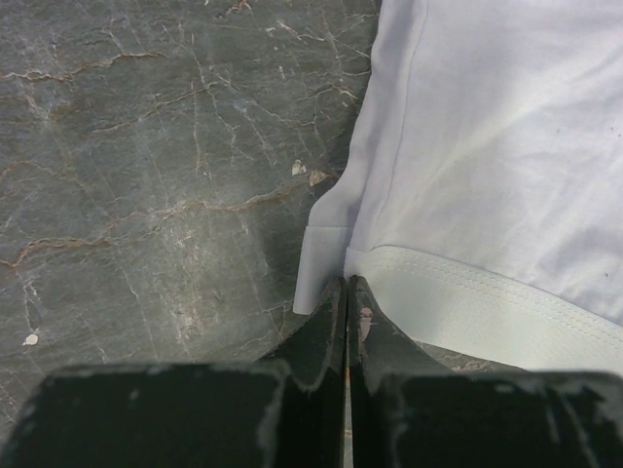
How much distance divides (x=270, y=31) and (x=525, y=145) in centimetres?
9.8

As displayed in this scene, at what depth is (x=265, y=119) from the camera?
14.7cm

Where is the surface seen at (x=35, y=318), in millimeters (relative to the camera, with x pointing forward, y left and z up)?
(150, 92, -28)

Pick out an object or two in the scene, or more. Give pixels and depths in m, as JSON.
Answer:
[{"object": "white underwear", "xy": [558, 157], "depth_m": 0.147}]

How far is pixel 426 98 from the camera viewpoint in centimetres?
14.5

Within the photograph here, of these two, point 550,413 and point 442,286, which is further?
point 442,286

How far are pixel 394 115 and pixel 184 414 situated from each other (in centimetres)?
13.1

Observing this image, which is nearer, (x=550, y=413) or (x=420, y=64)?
(x=550, y=413)

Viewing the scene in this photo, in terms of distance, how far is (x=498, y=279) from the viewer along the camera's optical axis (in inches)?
6.04

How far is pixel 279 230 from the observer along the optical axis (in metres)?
0.151

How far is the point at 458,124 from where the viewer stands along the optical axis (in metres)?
0.146

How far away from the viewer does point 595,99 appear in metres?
0.144

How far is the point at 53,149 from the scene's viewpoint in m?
0.145

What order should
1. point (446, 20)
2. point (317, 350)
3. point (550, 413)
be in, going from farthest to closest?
point (446, 20), point (317, 350), point (550, 413)

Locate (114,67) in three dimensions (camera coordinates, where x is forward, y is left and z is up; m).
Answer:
(0.143, 0.064, 0.054)

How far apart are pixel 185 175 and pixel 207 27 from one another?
49 mm

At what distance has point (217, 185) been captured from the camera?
5.83 inches

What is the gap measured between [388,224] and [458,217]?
26 mm
